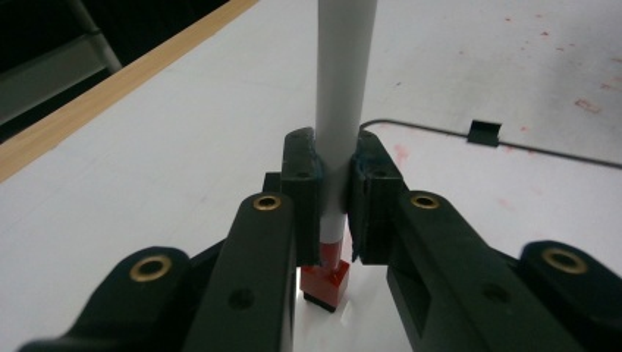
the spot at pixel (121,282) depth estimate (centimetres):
5.5
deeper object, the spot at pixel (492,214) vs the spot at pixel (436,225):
spot at pixel (492,214)
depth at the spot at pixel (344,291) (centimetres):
13.2
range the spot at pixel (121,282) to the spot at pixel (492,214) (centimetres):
15.4
